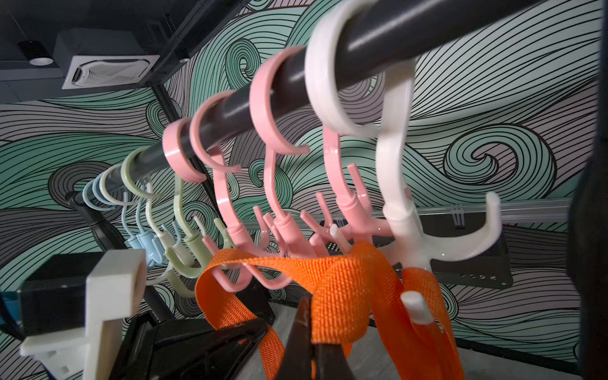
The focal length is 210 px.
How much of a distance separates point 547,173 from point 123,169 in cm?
60.7

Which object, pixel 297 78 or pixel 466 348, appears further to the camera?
pixel 466 348

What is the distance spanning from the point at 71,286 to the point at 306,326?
129 millimetres

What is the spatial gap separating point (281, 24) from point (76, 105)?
2.010 feet

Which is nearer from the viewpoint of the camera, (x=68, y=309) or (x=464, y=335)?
(x=68, y=309)

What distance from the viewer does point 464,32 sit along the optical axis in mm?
61

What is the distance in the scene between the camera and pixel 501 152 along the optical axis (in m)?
0.40

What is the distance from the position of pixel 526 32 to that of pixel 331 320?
491mm

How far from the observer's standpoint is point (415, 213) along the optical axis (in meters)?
0.11

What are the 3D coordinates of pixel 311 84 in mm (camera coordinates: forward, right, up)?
(72, 1, 33)

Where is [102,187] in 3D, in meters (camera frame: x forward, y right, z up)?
(0.216, -0.210, 0.000)

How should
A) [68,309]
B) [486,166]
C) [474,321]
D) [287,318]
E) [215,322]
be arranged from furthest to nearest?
1. [287,318]
2. [474,321]
3. [486,166]
4. [215,322]
5. [68,309]

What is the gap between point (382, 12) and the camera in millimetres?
63

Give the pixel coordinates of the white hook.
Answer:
[414, 306]

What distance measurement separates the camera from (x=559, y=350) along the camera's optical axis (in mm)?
494

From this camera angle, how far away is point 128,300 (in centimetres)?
12.4

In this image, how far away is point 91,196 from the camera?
263 mm

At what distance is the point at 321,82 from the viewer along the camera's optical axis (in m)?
0.07

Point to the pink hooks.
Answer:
(263, 280)
